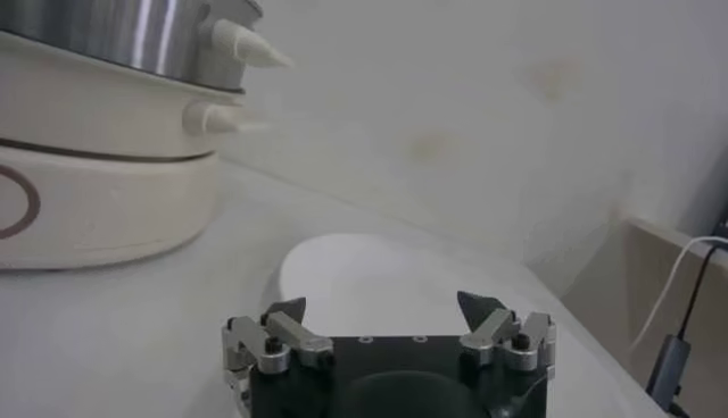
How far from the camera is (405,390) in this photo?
0.130 m

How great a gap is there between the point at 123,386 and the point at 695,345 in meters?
0.652

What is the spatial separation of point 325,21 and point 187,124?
0.434 metres

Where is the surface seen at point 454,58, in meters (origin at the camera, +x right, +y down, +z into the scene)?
(0.145, -0.261, 0.619)

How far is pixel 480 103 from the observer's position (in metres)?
0.639

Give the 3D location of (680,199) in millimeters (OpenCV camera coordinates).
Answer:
(578, -31, 683)

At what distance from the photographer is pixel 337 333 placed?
0.976 feet

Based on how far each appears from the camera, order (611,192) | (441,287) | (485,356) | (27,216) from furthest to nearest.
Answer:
(611,192) → (441,287) → (27,216) → (485,356)

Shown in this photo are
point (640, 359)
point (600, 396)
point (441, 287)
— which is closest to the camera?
point (600, 396)

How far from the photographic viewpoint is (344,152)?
0.664 m

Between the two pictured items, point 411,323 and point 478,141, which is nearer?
point 411,323

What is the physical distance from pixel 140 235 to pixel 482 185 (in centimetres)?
55.6

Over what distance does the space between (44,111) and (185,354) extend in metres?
0.165

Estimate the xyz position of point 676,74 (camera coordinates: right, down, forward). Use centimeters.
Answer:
(52.0, -23.8, 62.3)

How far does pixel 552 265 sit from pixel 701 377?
0.865 ft

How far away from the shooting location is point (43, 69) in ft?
0.667

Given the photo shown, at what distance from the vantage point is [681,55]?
61.5cm

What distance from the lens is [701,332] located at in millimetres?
497

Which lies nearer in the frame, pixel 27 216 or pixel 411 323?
pixel 27 216

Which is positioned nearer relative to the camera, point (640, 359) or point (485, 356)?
point (485, 356)

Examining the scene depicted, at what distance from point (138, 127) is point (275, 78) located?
423 millimetres

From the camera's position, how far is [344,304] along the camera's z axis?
1.125 ft

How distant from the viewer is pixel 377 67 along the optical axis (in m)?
0.628
